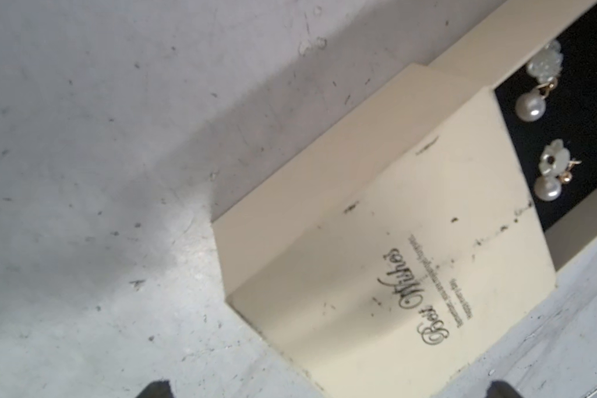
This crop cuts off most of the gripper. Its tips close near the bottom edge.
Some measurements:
Q1. Left of the end effector or right of it, where's the tiny glinting earring near [554, 164]? Answer in a sentence.
A1. The tiny glinting earring near [554, 164] lies to the gripper's right.

Q2. Along the gripper's forward direction, how far do the fingertips have left to the tiny glinting earring near [554, 164]? Answer in a sentence.
A2. The approach depth from the fingertips to the tiny glinting earring near [554, 164] is about 5.2 centimeters.

Q3. Please tell me how far I should go up or down in the tool frame to center on the tiny glinting earring near [554, 164]. Answer in a sentence.
A3. From the hand camera's perspective, the tiny glinting earring near [554, 164] is offset from the gripper centerline by 3.4 centimeters up.

